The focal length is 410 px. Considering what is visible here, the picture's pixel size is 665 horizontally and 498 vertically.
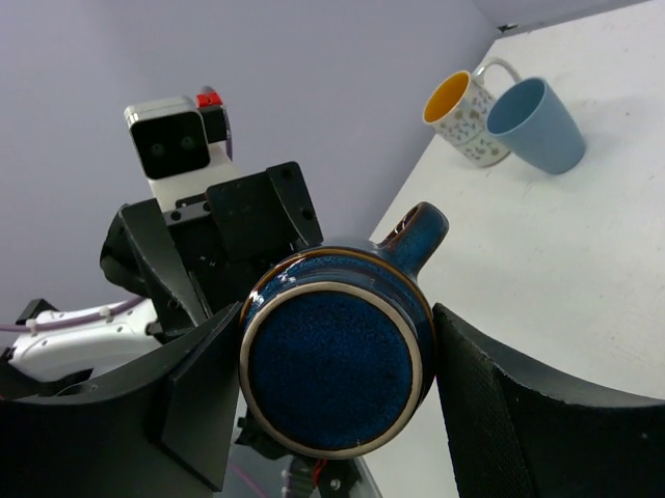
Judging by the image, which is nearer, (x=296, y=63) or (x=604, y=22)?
(x=604, y=22)

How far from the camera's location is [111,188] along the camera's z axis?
0.677m

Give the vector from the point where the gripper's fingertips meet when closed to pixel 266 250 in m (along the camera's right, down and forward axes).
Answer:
(-0.041, -0.021, 0.086)

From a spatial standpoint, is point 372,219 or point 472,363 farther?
point 372,219

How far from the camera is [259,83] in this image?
0.700 meters

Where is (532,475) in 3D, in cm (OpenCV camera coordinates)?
(3.2, 3.7, 6.7)

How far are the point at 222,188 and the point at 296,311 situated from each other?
158 millimetres

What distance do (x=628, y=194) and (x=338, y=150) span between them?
0.492m

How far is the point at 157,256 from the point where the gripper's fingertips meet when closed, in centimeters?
11.2

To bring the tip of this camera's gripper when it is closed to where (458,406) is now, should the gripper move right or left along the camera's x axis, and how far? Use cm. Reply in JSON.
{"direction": "right", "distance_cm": 3.2}

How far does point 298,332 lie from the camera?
0.355ft

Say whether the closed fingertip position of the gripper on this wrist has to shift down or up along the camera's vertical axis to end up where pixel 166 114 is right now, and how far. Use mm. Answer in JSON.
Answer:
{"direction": "up", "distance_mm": 99}

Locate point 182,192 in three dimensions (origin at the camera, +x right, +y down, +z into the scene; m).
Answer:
(-0.099, -0.039, 0.254)

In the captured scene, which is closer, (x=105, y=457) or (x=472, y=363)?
(x=105, y=457)

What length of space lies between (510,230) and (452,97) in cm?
21.9

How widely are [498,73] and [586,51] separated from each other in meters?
0.169

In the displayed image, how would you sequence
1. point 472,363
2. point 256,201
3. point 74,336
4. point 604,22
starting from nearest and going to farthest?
point 472,363 → point 256,201 → point 74,336 → point 604,22

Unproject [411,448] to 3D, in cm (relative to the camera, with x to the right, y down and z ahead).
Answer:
(8.5, 23.2, 48.7)

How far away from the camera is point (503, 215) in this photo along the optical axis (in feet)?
1.784

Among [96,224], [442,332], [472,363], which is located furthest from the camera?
[96,224]

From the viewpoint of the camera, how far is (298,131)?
0.744m

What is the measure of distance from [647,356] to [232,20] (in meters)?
0.713

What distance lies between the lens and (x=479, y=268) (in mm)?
535

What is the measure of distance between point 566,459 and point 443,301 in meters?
0.515

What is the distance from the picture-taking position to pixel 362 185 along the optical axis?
81.5 centimetres

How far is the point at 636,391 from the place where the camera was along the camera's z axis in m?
0.329

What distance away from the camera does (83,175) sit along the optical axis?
657 millimetres
